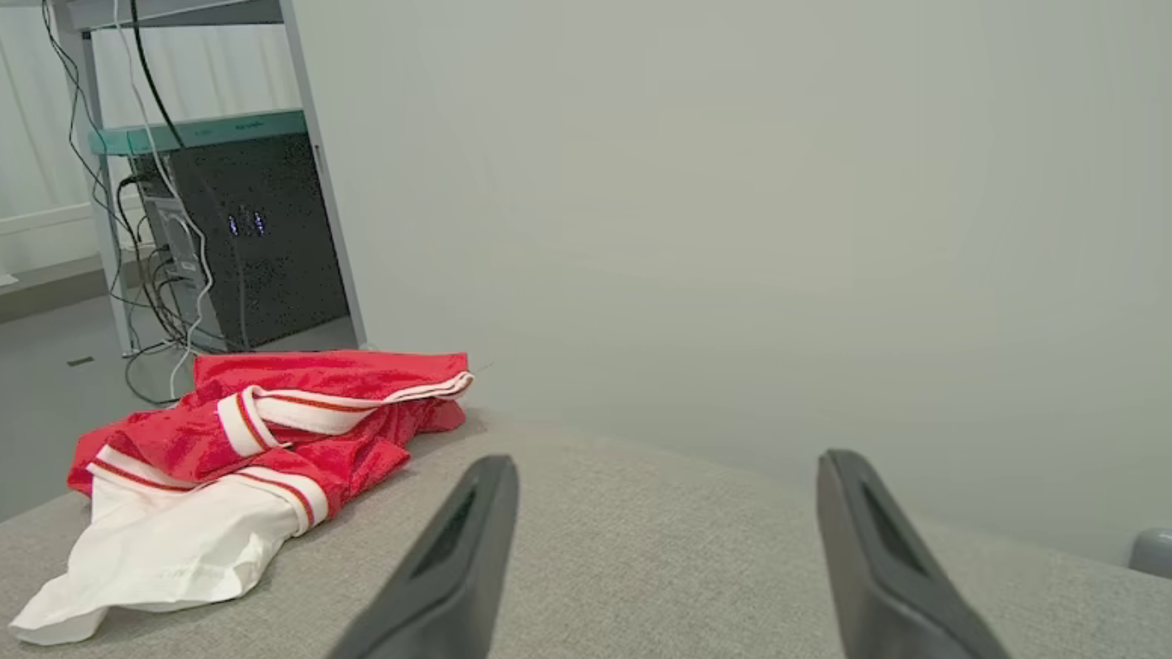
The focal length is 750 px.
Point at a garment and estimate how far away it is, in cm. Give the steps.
Location: (212, 475)
Edges: (21, 611), (401, 354)
Apparent size = sqrt((401 - 21)**2 + (611 - 354)**2) = 459 px
Physical size ~ 24.1 cm
Distance from the camera = focal length * physical size / apparent size = 750 * 24.1 / 459 = 39.4 cm
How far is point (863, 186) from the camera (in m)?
0.601
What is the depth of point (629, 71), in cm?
67.7
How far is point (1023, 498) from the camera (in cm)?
62.6
